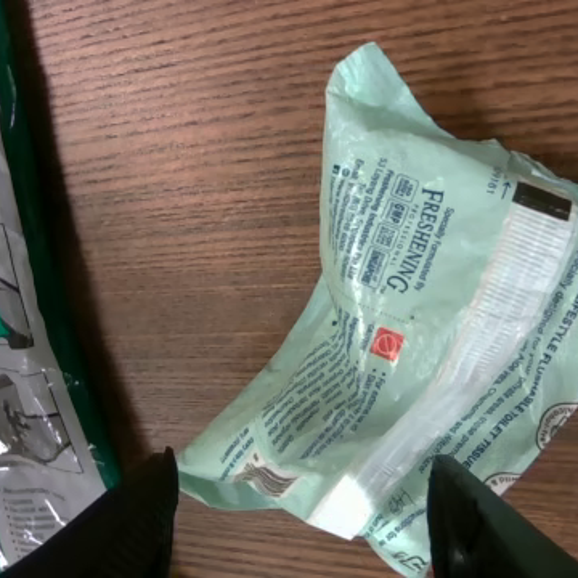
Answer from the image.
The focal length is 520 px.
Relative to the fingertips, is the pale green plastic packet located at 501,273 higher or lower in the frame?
higher
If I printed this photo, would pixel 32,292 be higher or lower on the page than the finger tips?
higher
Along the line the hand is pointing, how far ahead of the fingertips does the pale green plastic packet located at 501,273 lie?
0.6 inches
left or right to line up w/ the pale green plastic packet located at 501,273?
right
